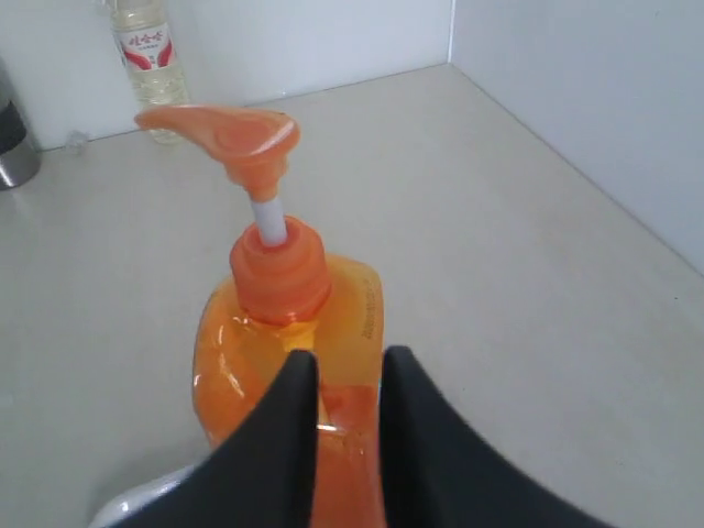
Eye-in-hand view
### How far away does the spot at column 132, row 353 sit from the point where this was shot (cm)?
46.4 cm

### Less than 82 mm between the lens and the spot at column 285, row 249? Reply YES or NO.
NO

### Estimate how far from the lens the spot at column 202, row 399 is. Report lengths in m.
0.206 m

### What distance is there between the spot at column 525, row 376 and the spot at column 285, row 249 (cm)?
30.9 cm

